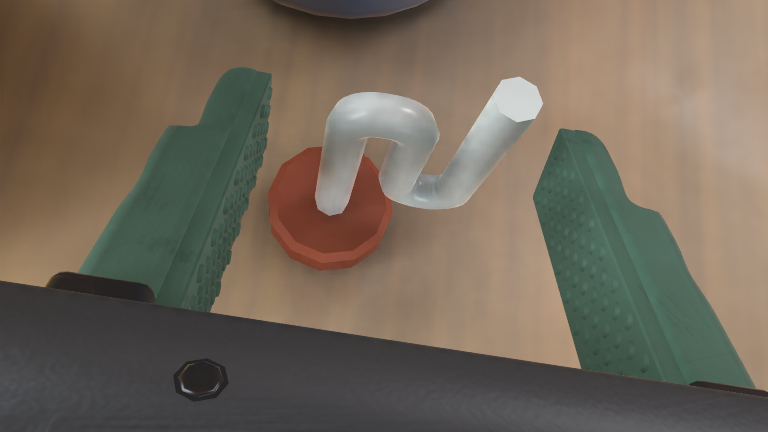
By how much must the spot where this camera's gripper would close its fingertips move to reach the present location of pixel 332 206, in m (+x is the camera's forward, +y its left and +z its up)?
(0.015, 0.019, -0.016)

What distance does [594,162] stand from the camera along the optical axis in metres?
0.136

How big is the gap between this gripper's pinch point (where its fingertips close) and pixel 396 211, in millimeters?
42

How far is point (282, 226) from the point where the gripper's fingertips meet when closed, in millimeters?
43

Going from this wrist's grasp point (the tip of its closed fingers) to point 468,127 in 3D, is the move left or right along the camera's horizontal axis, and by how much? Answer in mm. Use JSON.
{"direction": "right", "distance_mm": 20}

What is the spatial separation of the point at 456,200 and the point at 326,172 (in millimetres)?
31

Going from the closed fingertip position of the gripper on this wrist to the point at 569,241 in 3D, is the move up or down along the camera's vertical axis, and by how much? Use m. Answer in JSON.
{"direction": "down", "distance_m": 0.023}

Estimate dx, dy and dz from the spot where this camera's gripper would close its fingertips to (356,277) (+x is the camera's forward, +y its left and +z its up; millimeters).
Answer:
(31, 14, -35)

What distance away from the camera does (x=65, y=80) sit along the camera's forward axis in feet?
0.615

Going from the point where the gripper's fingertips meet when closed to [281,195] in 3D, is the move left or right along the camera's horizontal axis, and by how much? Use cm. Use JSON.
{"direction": "left", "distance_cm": 3.3}

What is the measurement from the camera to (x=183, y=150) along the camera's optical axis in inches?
4.34

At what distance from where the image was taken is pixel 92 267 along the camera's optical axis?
8.5 centimetres

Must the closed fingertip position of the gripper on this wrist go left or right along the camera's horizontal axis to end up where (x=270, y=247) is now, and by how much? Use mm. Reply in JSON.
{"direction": "left", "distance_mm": 37}

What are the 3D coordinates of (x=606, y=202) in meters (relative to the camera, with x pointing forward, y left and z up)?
(0.125, -0.043, 0.003)

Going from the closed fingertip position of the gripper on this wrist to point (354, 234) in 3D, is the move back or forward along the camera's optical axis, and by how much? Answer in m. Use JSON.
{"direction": "forward", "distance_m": 0.021}

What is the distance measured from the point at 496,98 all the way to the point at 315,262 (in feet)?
0.254

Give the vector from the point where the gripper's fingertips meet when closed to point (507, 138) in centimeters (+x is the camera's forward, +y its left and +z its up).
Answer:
(-3.2, -1.7, -0.4)

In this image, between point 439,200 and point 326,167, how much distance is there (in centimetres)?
2.9

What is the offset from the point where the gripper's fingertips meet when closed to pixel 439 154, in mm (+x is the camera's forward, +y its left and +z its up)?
(47, -11, 1)

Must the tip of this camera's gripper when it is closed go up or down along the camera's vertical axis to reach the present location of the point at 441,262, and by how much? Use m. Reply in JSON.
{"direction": "down", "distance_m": 0.031}
